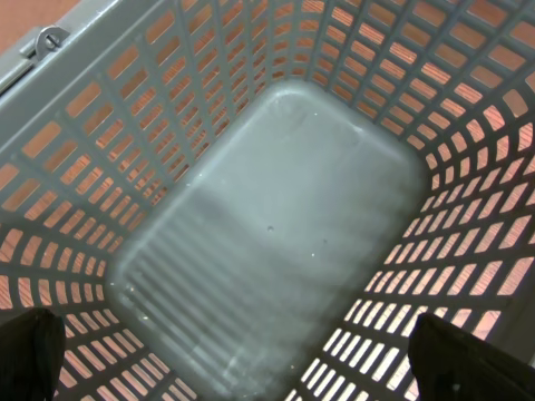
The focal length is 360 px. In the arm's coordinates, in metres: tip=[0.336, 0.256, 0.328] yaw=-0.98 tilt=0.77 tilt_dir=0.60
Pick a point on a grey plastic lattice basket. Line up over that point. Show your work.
Grey plastic lattice basket: pixel (41, 167)
Going straight down, the gripper lands at: (231, 320)
Error right in the picture: about -0.123 m
Error up in the picture: about 0.095 m
Picture right, in the arm's axes = (cos(yaw), sin(yaw)) = (cos(-0.98), sin(-0.98)) = (0.557, -0.830)
Picture up, in the arm's axes = (-sin(yaw), cos(yaw)) = (0.830, 0.557)
Move = error right * picture right + error up * picture up = -0.123 * (0.557, -0.830) + 0.095 * (0.830, 0.557) = (0.010, 0.155) m
Goal = tip + move = (0.336, 0.256) + (0.010, 0.155) = (0.346, 0.411) m
Distance to move = sqrt(0.010^2 + 0.155^2) = 0.155 m
Lined up before the move (within 0.02 m)? 0.155 >= 0.02, so no
